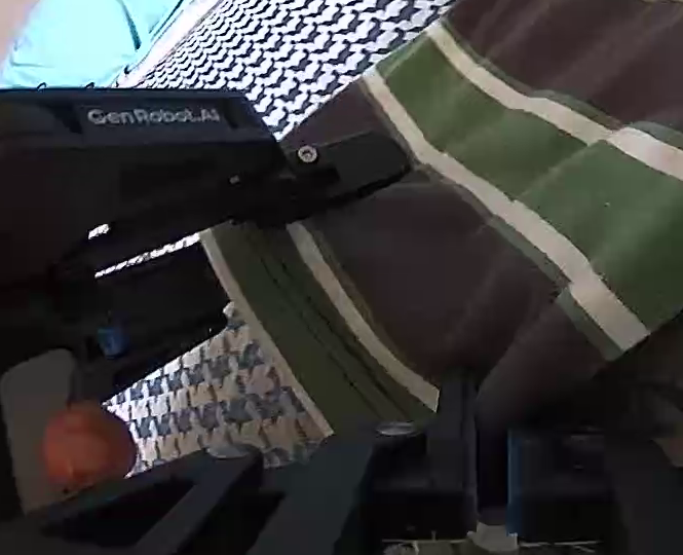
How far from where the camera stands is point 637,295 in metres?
0.138

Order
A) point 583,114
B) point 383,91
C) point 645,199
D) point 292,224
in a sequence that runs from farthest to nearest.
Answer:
point 383,91
point 292,224
point 583,114
point 645,199

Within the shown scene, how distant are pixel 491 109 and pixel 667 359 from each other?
0.326ft

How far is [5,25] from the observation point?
1.525 metres

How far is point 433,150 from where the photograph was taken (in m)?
0.225

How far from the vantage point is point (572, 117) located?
0.183 metres

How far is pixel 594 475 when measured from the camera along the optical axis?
90mm

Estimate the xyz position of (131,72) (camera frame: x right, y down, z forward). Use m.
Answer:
(-0.256, -0.236, 0.870)

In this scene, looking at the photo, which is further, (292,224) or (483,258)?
(292,224)

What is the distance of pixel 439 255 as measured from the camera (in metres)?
0.194

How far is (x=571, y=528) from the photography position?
3.53 inches

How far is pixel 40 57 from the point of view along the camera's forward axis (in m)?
0.982

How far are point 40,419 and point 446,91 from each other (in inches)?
6.04

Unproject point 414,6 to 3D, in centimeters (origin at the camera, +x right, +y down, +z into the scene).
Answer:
(3.2, -12.9, 35.0)

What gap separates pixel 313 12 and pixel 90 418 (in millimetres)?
360

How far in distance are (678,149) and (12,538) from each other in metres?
0.132

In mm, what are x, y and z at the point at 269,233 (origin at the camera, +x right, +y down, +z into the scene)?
(-20, -12, 215)

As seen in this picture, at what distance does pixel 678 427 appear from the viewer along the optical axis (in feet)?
0.457

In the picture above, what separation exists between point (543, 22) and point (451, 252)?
78mm

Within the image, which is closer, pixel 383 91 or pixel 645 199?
pixel 645 199

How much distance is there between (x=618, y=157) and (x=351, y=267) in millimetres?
80

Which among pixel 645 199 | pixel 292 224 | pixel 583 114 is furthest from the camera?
pixel 292 224
